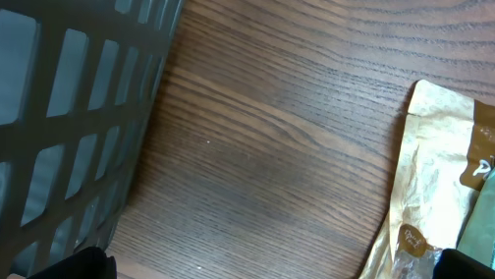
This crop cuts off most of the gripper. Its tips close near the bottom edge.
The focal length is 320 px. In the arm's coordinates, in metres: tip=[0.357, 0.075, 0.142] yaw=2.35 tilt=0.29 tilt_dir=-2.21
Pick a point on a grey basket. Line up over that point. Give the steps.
Grey basket: pixel (78, 110)
Going straight down, the gripper lands at: (271, 166)
Offset right in the picture: about -0.075 m
Offset up in the picture: about 0.045 m
Picture right, in the arm's axes = (cos(yaw), sin(yaw)) = (cos(2.35), sin(2.35)) = (-0.703, 0.711)
Picture up, in the arm's axes = (-sin(yaw), cos(yaw)) = (-0.711, -0.703)
Move = offset right * picture right + offset up * picture up = -0.075 * (-0.703, 0.711) + 0.045 * (-0.711, -0.703) = (0.021, -0.085) m
New position = tip + move = (0.357, 0.075) + (0.021, -0.085) = (0.378, -0.010) m
Length of the move = sqrt(0.021^2 + (-0.085)^2) = 0.088 m
Already lined up (within 0.02 m)? 0.088 >= 0.02, so no
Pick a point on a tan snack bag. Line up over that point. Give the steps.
Tan snack bag: pixel (462, 132)
Going straight down, the gripper lands at: (271, 166)
Offset right in the picture: about 0.129 m
Offset up in the picture: about 0.030 m
Picture right, in the arm's axes = (cos(yaw), sin(yaw)) = (cos(2.35), sin(2.35)) = (-0.703, 0.711)
Picture up, in the arm's axes = (-sin(yaw), cos(yaw)) = (-0.711, -0.703)
Move = offset right * picture right + offset up * picture up = 0.129 * (-0.703, 0.711) + 0.030 * (-0.711, -0.703) = (-0.112, 0.071) m
New position = tip + move = (0.357, 0.075) + (-0.112, 0.071) = (0.245, 0.146) m
Length of the move = sqrt((-0.112)^2 + 0.071^2) = 0.133 m
Already lined up (within 0.02 m)? 0.133 >= 0.02, so no
